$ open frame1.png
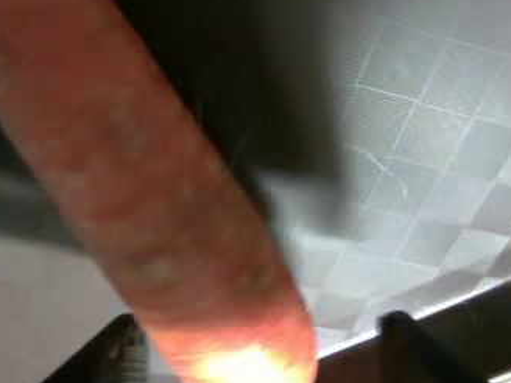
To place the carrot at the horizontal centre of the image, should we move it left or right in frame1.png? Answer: right
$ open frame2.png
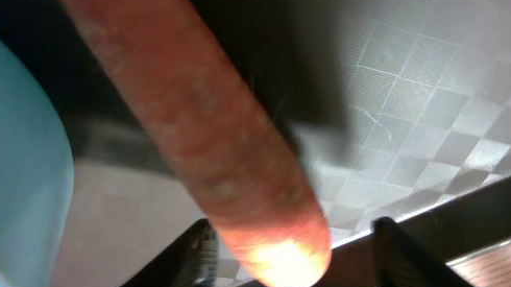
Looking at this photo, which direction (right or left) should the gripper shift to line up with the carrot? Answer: left
